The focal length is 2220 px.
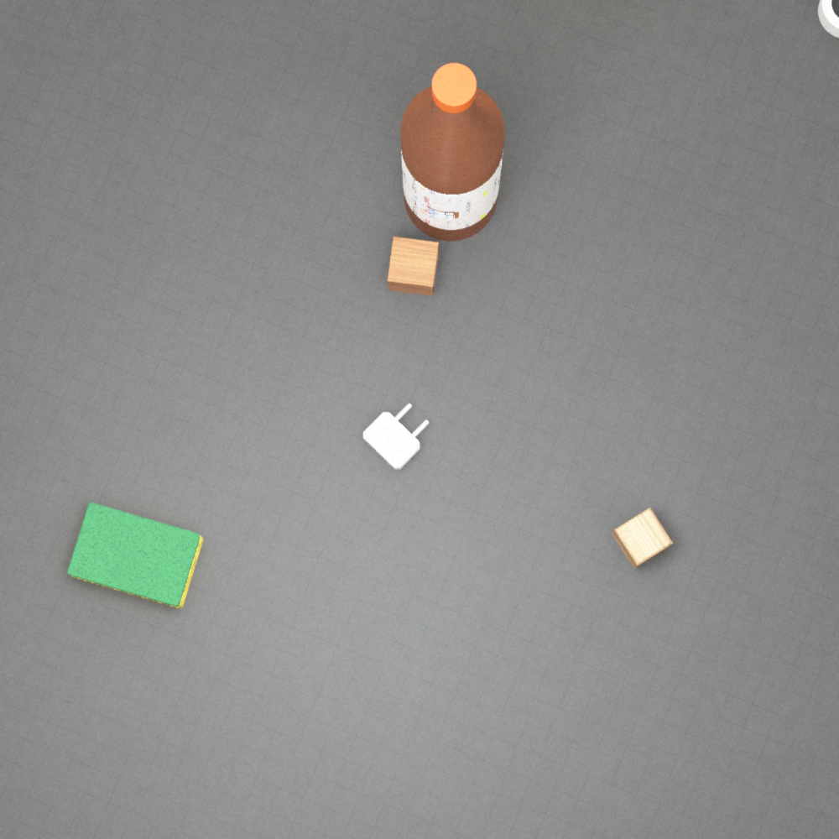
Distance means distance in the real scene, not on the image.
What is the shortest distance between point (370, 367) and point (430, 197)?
6.87 inches

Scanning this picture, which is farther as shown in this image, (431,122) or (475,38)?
(475,38)

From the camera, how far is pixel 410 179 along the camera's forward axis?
1.658m

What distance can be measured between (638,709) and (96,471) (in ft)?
1.532

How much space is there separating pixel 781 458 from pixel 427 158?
39.5cm

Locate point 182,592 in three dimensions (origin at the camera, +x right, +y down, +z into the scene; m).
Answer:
(-0.184, 0.134, 1.722)

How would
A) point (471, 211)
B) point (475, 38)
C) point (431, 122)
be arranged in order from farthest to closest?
point (475, 38) → point (471, 211) → point (431, 122)

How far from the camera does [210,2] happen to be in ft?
5.975

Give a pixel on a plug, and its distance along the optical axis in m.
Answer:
(393, 438), 1.747 m

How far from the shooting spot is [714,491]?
1.759m

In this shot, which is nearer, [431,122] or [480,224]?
[431,122]

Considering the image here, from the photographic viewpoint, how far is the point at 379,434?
5.734 ft

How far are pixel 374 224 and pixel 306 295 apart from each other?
0.080 m

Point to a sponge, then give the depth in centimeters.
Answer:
[135, 555], 172.5 centimeters

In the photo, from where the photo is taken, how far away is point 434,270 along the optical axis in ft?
5.740

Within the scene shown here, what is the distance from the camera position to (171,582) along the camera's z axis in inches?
67.79

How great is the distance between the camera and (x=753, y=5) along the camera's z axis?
1818 mm

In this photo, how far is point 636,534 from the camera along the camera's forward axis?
1.721 m

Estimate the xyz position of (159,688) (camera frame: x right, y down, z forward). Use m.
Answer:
(-0.203, 0.211, 1.738)
